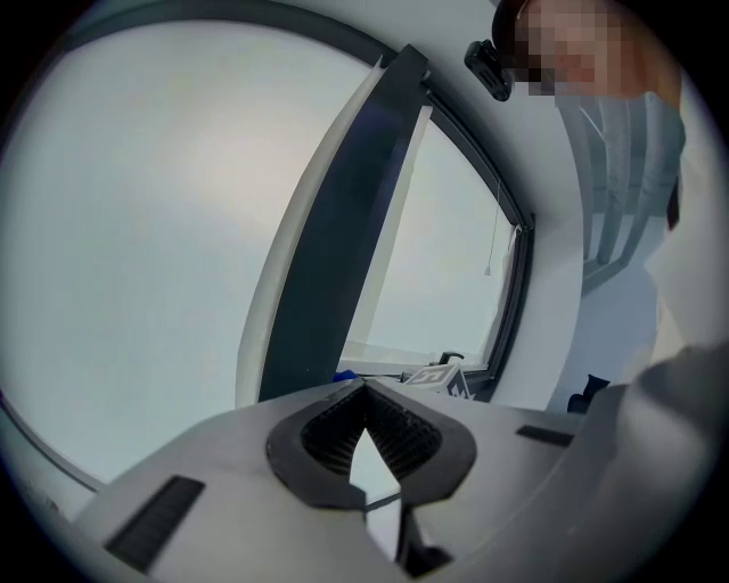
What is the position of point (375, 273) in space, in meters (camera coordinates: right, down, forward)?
(0.026, -0.042, 0.367)

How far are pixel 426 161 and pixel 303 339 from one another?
52.4 cm

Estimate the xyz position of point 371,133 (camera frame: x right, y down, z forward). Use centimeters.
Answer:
(1.4, -24.9, 21.0)

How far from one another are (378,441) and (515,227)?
1031mm

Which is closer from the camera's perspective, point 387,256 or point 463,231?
point 387,256

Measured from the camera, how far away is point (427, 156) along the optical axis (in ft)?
1.27

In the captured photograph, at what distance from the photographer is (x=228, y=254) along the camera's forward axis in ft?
0.73

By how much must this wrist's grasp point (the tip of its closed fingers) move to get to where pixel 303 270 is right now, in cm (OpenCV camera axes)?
(-7.8, -8.1, 8.6)

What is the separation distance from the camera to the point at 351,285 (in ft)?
0.83

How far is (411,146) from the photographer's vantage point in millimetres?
357

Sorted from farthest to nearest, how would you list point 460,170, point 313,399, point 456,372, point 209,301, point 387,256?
point 460,170, point 387,256, point 209,301, point 456,372, point 313,399

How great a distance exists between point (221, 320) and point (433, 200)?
0.55m

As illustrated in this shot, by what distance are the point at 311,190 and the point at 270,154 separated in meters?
0.13

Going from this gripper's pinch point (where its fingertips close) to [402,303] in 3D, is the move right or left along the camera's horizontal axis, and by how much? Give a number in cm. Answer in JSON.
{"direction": "right", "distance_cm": 9.0}

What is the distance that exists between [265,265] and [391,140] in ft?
0.97

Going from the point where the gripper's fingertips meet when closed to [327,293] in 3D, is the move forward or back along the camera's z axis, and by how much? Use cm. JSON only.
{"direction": "forward", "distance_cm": 10.5}

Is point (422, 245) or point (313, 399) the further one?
point (422, 245)

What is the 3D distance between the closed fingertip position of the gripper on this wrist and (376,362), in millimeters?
323

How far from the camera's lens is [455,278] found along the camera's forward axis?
1.634ft

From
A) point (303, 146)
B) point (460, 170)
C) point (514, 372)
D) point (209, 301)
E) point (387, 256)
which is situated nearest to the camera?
point (209, 301)

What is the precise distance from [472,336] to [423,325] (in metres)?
0.32

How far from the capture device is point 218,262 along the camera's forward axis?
216 millimetres

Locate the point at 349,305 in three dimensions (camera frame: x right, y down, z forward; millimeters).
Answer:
(-21, 19, 258)

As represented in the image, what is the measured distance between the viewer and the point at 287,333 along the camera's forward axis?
196mm

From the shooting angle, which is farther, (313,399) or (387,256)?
(387,256)

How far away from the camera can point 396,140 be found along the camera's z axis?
245mm

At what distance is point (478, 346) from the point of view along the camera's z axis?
0.66 meters
